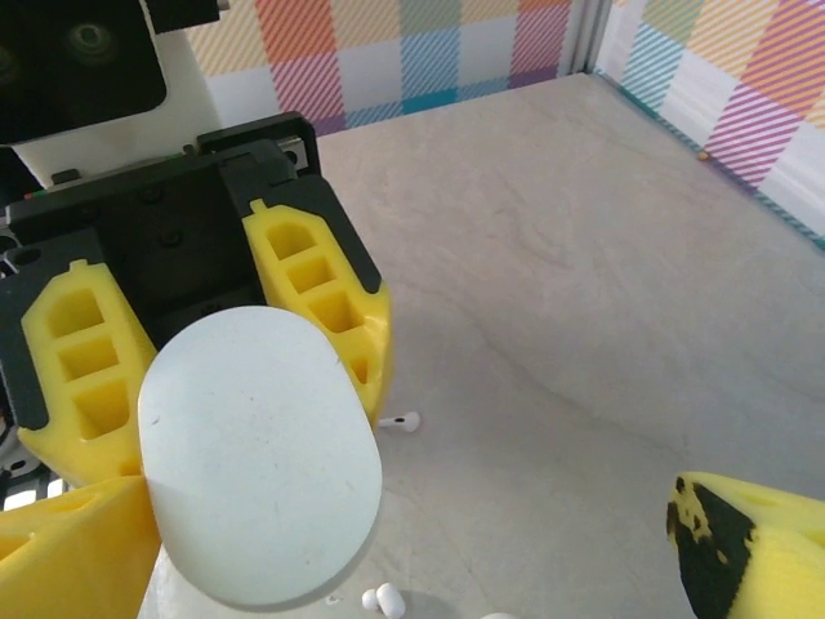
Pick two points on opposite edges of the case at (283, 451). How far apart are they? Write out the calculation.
Physical span ≈ 3.9 cm
Endpoints: (150, 487), (370, 428)
Apparent span = √((370 - 150)² + (487 - 428)²) = 228 px
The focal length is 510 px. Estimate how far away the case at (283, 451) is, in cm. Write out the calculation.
Depth = focal length · physical span / apparent span = 510 · 3.9 / 228 = 8.7 cm
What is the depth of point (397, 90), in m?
0.72
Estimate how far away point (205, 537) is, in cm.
8.1
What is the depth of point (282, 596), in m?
0.08
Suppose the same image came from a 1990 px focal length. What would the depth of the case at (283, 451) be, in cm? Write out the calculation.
Depth = focal length · physical span / apparent span = 1990 · 3.9 / 228 = 34.0 cm
